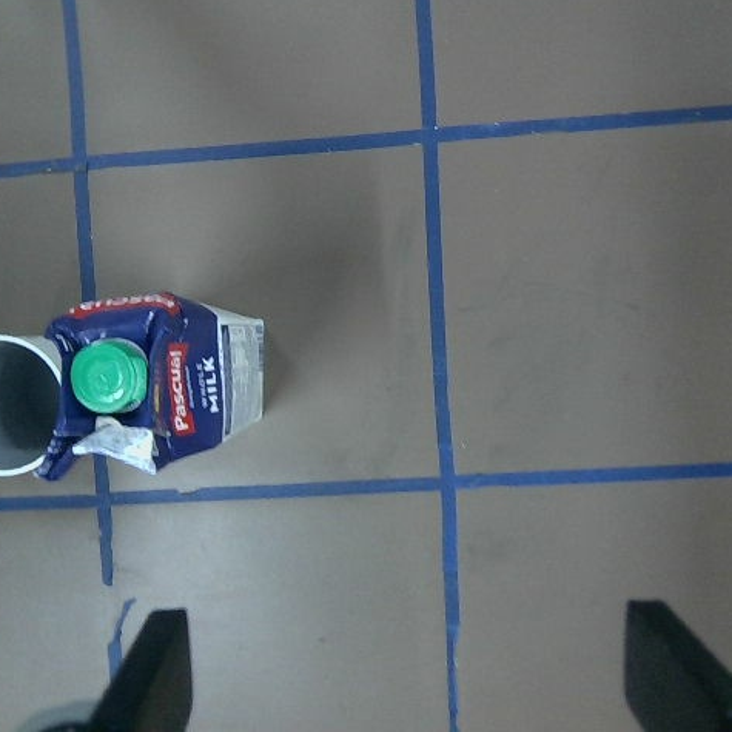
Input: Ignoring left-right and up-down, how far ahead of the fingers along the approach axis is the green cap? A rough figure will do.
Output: 151 mm.
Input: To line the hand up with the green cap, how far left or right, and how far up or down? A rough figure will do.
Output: Left: 116 mm; up: 40 mm.
